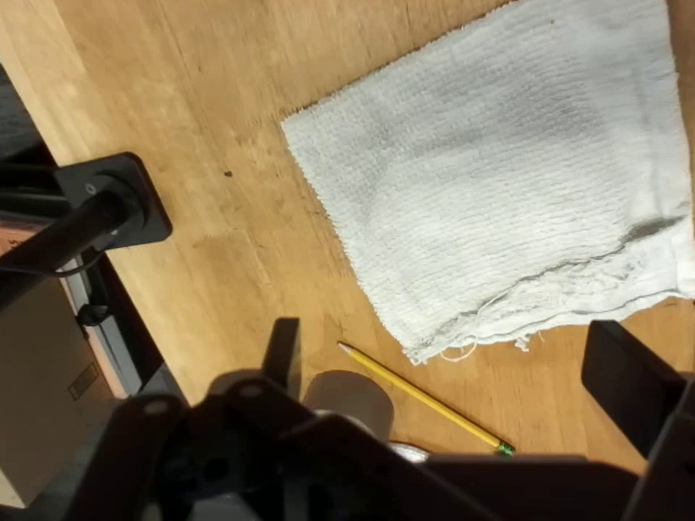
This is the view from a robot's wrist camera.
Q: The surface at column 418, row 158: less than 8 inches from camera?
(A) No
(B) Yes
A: (A)
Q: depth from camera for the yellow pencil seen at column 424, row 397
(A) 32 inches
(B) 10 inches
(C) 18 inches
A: (C)
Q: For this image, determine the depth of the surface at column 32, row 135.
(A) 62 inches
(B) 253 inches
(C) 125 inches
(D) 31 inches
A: (A)
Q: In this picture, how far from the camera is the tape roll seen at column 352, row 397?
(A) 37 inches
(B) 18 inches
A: (B)
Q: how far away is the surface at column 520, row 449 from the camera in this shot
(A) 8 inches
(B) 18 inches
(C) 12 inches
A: (B)
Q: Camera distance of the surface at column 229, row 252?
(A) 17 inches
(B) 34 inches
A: (A)
